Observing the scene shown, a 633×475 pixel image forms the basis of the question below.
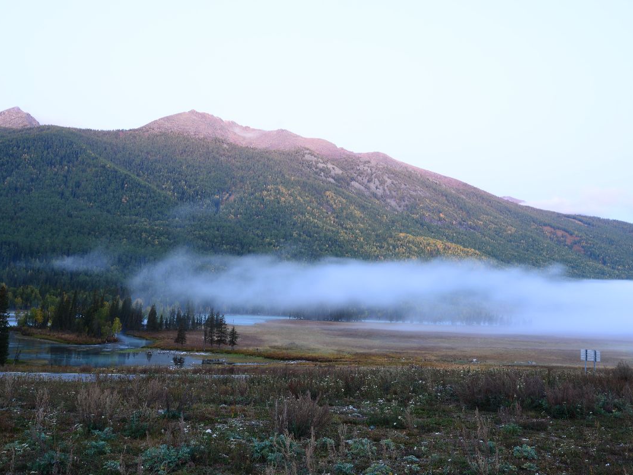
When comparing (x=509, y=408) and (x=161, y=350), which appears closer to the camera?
(x=509, y=408)

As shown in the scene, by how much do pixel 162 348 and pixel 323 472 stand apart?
75989mm

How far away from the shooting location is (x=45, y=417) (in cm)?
1188

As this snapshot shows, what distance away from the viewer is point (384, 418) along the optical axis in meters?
12.6

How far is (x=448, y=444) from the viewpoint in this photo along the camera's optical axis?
33.2 feet

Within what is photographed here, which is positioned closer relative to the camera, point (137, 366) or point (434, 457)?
point (434, 457)

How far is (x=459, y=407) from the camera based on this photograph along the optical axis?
49.1 ft

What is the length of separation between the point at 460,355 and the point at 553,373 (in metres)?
56.0

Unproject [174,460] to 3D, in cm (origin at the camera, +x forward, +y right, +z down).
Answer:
(837, -250, 392)

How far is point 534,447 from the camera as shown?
32.4 feet

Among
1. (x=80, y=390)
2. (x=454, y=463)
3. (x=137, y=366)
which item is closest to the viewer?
(x=454, y=463)

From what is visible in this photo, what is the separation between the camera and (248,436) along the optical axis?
10.4 metres

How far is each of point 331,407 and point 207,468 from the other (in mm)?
6920

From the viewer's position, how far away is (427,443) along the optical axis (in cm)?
1028

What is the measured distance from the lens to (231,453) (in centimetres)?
908

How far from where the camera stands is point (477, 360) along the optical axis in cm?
6648

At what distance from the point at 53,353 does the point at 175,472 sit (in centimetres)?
6804

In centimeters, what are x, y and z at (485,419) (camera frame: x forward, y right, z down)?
(1292, 450, 486)

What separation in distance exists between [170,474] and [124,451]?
60.4 inches

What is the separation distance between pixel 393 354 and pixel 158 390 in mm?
67130

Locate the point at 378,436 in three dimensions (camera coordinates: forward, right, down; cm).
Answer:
(1099, 142, 454)

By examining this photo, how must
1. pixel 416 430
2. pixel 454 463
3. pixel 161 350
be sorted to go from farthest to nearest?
pixel 161 350, pixel 416 430, pixel 454 463

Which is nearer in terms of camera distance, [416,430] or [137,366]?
[416,430]
